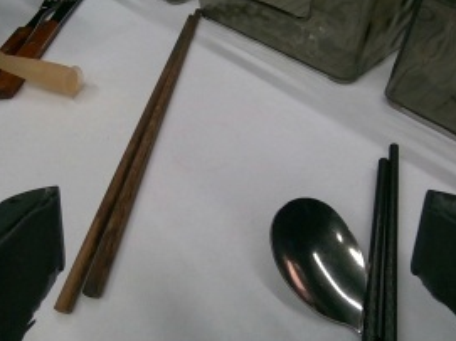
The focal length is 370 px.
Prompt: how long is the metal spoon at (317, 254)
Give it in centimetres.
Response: Roughly 5.1 centimeters.

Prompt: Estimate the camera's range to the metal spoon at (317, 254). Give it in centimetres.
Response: That's 14.3 centimeters.

